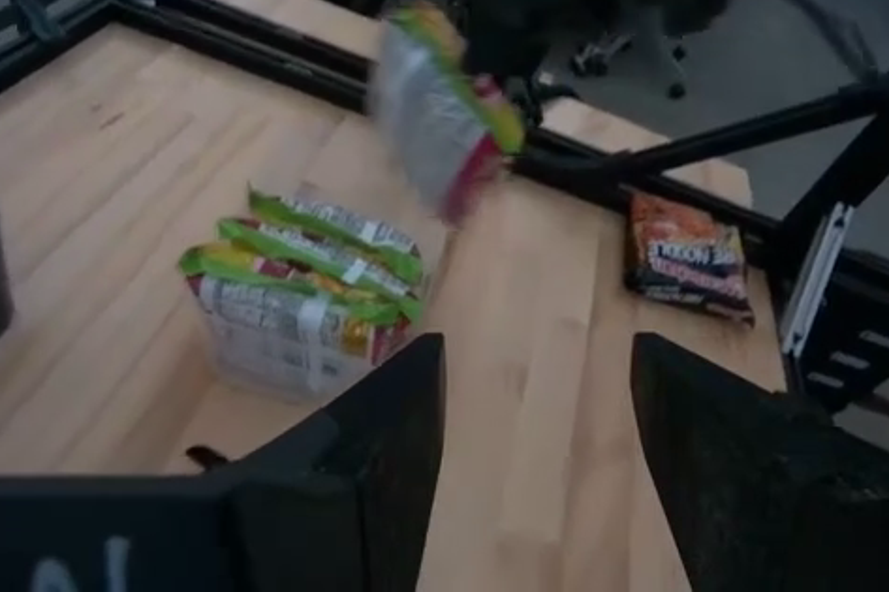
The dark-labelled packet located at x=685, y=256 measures 12.1 cm across.
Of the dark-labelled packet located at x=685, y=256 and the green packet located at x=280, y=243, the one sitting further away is the dark-labelled packet.
